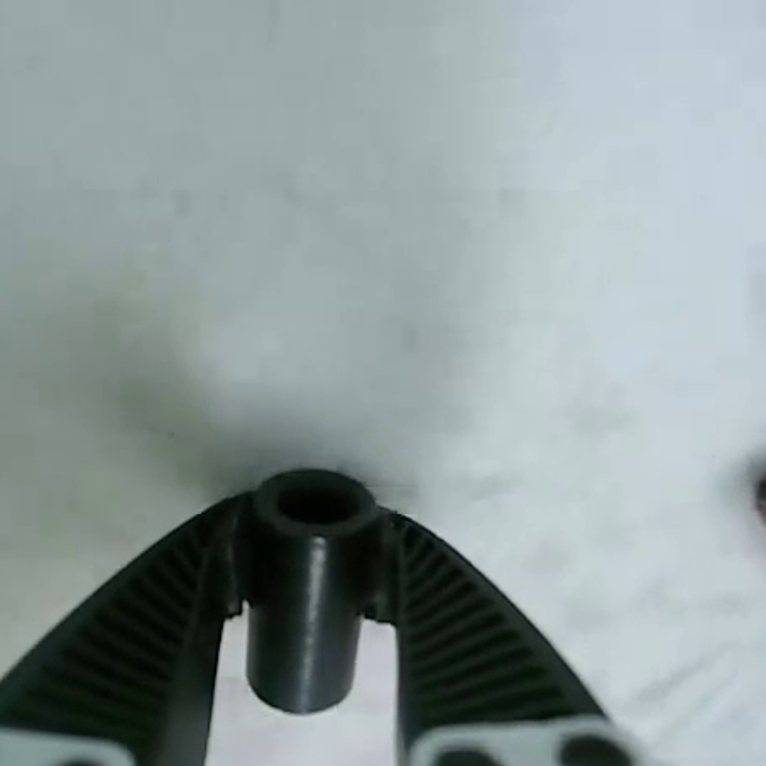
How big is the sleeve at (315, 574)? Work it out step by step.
Physical span ~ 4.1 cm
Endpoints: (304, 712), (325, 471)
Span in the image = sqrt((325 - 304)**2 + (712 - 471)**2) = 242 px
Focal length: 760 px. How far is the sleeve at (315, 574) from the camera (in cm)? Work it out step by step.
Depth = focal length * physical span / span in the image = 760 * 4.1 / 242 = 12.9 cm
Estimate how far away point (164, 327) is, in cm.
11.8
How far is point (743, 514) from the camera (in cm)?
12.9
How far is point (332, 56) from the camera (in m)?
0.100
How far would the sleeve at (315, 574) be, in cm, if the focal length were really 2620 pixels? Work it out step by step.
Depth = focal length * physical span / span in the image = 2620 * 4.1 / 242 = 44.4 cm
